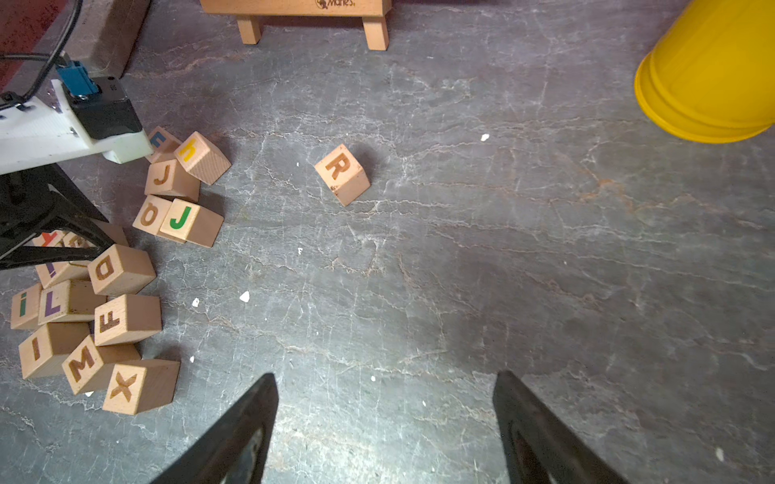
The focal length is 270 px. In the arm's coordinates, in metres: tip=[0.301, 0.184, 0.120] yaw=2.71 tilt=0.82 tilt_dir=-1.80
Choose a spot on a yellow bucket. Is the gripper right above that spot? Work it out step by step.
Yellow bucket: pixel (698, 78)
Going straight down, the gripper lands at: (415, 364)
Gap right in the image ~ 0.189 m
Gap up in the image ~ 0.164 m
Image right, in the arm's axes = (cos(yaw), sin(yaw)) = (cos(2.71), sin(2.71)) = (-0.908, 0.418)
Image up, in the arm's axes = (-sin(yaw), cos(yaw)) = (-0.418, -0.908)
Move = gap right * image right + gap up * image up = 0.189 * (-0.908, 0.418) + 0.164 * (-0.418, -0.908) = (-0.240, -0.070) m
Target = tip + move = (0.301, 0.184) + (-0.240, -0.070) = (0.061, 0.114) m
Distance to move = sqrt((-0.240)**2 + (-0.070)**2) = 0.250 m
Lined up (within 0.02 m)? 0.250 >= 0.02, so no
